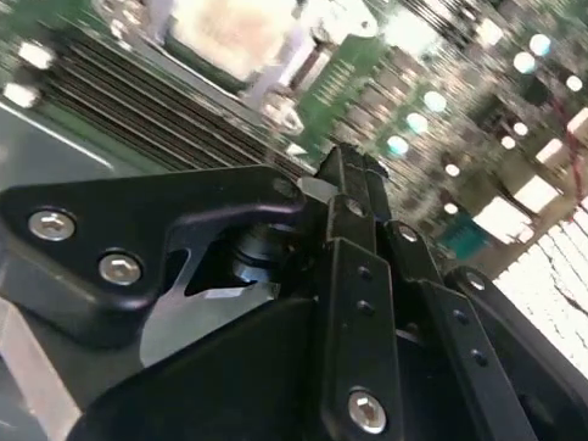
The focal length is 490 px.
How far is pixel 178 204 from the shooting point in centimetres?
9.0

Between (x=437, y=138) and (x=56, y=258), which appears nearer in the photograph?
(x=56, y=258)

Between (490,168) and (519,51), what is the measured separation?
0.189ft

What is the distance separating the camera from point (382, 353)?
0.242ft

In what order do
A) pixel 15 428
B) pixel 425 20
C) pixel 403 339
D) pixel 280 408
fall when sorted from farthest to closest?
pixel 425 20
pixel 15 428
pixel 403 339
pixel 280 408

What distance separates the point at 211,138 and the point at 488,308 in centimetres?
16.2

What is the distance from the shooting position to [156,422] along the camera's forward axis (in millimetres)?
57

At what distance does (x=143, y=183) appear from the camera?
90 millimetres

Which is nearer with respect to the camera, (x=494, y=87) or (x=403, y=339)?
(x=403, y=339)

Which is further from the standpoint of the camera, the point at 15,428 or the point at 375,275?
the point at 15,428

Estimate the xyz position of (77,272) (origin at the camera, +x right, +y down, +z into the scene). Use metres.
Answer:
(-0.029, 0.007, 0.068)

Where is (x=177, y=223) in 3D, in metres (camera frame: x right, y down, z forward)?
(-0.020, 0.000, 0.086)

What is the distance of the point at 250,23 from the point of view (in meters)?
0.197

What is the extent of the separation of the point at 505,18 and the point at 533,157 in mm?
66

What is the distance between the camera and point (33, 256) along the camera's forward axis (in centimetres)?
6.7

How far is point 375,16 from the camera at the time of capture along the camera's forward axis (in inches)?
7.85

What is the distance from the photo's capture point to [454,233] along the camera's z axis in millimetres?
254

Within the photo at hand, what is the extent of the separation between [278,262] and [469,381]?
50 mm

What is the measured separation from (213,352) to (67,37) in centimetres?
18.6

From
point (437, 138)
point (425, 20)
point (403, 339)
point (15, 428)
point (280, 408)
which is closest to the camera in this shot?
point (280, 408)

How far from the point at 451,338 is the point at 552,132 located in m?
0.170

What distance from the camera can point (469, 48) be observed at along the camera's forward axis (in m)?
0.191

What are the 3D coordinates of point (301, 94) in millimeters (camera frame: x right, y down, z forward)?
(3, -57, 218)
